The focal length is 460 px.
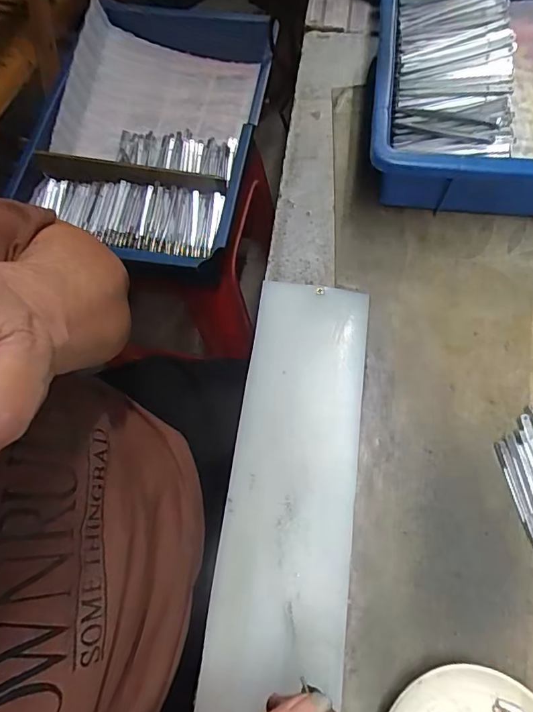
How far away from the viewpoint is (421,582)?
32.7 centimetres

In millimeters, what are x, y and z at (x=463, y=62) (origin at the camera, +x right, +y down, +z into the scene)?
(163, -243, 377)

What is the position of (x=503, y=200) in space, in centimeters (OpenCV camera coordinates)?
(20.3, -13.2, 39.0)

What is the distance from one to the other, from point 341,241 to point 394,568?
10.66 inches

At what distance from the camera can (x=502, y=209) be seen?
0.404 metres

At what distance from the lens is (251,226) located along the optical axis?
1.012m

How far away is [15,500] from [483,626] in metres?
0.307

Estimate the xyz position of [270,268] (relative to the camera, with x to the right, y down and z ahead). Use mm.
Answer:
(4, -79, 412)

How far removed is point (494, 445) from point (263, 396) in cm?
18.2

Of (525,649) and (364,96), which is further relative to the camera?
(364,96)

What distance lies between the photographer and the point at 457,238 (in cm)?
41.5

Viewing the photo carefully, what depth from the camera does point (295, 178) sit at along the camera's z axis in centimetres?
44.2

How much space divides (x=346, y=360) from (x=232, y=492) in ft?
0.447

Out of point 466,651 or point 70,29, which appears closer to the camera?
point 466,651

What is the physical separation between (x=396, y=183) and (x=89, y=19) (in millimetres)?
519

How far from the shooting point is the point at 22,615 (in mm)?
227

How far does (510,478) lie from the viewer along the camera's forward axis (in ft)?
1.124

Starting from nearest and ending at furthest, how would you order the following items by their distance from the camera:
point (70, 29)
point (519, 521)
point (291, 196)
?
1. point (519, 521)
2. point (291, 196)
3. point (70, 29)

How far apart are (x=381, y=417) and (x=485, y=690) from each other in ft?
0.615

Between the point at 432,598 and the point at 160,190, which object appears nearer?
the point at 432,598

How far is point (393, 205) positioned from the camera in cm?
42.1

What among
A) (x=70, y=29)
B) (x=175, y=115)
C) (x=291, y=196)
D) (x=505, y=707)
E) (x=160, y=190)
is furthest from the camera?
(x=70, y=29)

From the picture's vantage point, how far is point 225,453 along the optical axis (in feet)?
1.404
